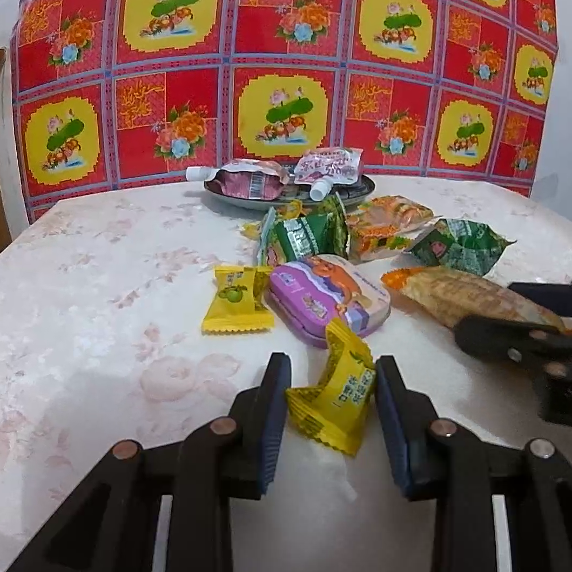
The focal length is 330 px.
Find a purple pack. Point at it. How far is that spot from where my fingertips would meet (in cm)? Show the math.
Where the fingertips would meet: pixel (328, 363), depth ≈ 13.1 cm
Purple pack: pixel (314, 291), depth ≈ 15.7 cm
Ahead = object depth - fingertip depth = 15.7 - 13.1 = 2.6 cm
Right of the fingertips ≈ -0.7 cm
Down from the fingertips ≈ -2.8 cm
Total distance = √(ahead² + right² + down²) = √(2.6² + (-0.7)² + (-2.8)²) = 3.9 cm
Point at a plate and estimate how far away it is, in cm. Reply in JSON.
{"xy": [290, 191], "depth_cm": 32.0}
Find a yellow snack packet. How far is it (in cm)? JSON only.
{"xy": [329, 413], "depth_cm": 10.4}
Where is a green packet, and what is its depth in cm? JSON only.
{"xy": [461, 244], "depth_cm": 19.1}
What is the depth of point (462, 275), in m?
0.167
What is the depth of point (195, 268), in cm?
19.7
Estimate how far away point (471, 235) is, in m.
0.194
